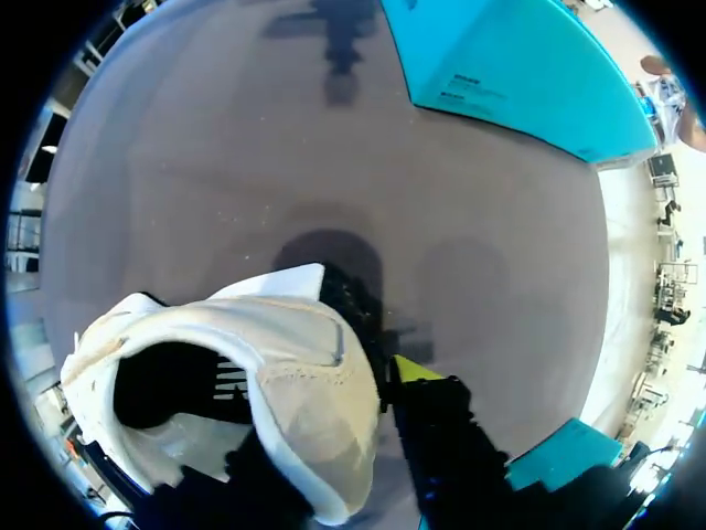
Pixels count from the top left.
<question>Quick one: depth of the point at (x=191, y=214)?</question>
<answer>Around 12.4cm.</answer>
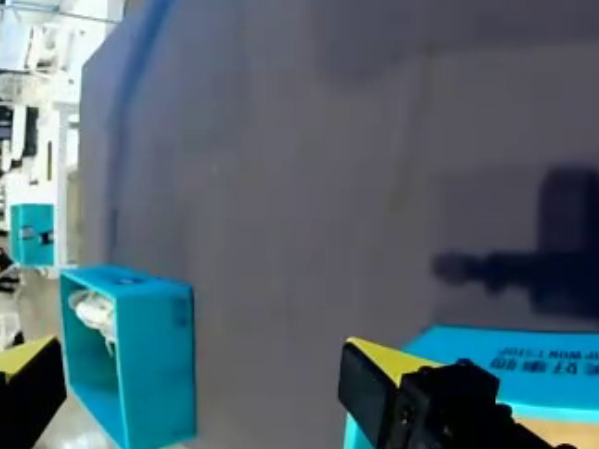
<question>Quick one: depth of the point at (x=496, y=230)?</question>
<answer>Around 31.6cm.</answer>
